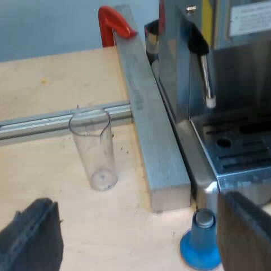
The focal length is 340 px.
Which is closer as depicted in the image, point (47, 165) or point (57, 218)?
point (57, 218)

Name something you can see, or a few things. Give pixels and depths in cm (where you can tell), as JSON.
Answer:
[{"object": "red clamp", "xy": [114, 22], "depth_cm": 73.9}, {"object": "steam wand", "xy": [206, 73], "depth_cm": 44.4}, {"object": "thick metal bar", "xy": [148, 124], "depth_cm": 49.7}, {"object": "blue tamper", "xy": [202, 248], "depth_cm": 37.2}, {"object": "clear measuring glass", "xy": [95, 150]}]

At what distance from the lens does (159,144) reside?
464 millimetres

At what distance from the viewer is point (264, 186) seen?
0.409m

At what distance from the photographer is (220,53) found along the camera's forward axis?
0.439 m

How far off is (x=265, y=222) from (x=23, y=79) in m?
0.689

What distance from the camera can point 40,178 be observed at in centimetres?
50.5

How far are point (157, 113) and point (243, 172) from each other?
0.161 metres

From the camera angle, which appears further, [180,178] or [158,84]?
[158,84]

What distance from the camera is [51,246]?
105 millimetres

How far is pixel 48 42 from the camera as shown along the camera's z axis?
3.053 ft

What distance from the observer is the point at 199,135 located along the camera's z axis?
463 mm

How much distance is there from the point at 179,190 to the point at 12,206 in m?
0.232

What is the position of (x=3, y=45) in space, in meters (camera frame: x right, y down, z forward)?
(-0.354, -0.241, 0.923)

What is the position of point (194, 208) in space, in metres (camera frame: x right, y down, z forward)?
(0.076, 0.095, 0.444)

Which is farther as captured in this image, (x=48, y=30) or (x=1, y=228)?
(x=48, y=30)

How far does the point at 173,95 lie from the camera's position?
1.617ft

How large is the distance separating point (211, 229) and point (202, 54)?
0.681 feet
